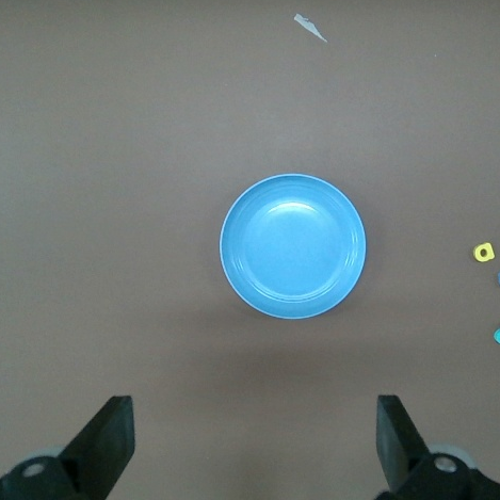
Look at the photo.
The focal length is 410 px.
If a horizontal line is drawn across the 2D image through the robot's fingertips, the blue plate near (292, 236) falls above it.
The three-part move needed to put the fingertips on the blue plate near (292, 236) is 2.4 cm to the right, 4.3 cm up and 41.9 cm forward.
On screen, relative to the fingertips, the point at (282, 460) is lower.
